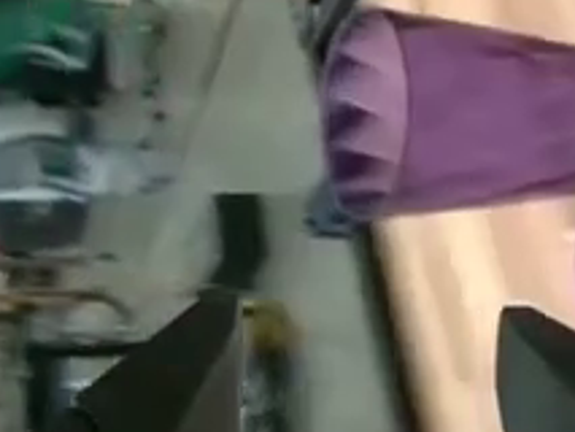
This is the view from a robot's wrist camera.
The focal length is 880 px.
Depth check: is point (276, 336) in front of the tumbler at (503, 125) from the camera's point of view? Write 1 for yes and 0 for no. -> 0
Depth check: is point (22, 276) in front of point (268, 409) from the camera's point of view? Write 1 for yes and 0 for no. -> 0
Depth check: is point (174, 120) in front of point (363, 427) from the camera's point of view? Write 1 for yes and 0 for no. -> 0
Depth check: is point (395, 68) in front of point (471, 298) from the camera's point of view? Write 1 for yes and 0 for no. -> 1
